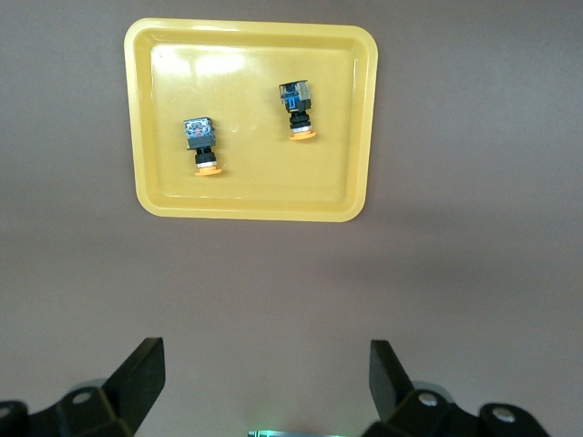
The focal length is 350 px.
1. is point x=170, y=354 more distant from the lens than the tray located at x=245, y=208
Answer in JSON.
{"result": true}
